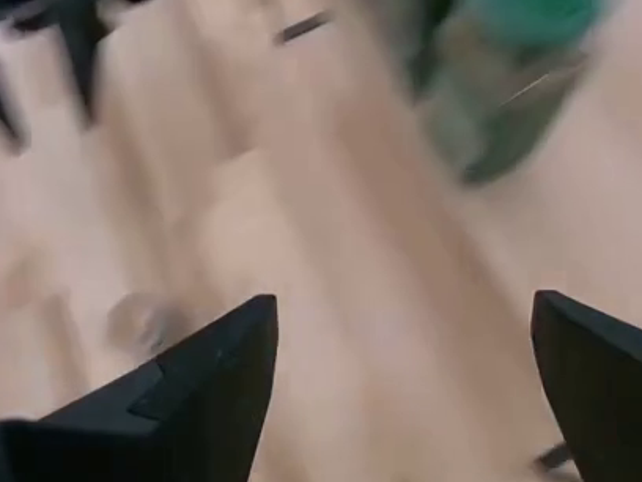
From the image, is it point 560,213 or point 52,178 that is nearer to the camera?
point 560,213

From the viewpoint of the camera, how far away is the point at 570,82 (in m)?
0.17

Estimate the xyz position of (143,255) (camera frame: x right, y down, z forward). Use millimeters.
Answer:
(-136, 11, 409)

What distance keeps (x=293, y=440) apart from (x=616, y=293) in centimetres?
23.3

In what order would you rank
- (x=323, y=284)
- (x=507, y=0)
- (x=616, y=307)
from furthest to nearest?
1. (x=323, y=284)
2. (x=616, y=307)
3. (x=507, y=0)

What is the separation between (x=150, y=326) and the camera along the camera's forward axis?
0.39m

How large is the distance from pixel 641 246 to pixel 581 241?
2.8cm

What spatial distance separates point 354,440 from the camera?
35.4 cm

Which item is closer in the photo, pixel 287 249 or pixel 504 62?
pixel 504 62

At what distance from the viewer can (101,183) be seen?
0.43m

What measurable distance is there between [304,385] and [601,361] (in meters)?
0.31

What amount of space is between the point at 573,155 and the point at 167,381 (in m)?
0.23

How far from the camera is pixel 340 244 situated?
39.7 centimetres

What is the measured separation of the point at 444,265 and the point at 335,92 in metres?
0.18

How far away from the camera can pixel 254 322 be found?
0.295ft

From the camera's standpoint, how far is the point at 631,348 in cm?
7.4

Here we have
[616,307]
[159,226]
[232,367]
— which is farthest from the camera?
[159,226]

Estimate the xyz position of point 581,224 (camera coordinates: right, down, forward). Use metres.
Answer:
(0.124, -0.008, 0.233)

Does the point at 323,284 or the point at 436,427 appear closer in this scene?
the point at 436,427

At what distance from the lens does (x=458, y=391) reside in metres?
0.36

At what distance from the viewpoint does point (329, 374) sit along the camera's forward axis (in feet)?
1.21

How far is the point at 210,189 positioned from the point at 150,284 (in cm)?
8.7

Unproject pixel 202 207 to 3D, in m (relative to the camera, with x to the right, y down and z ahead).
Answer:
(-0.094, -0.027, 0.417)
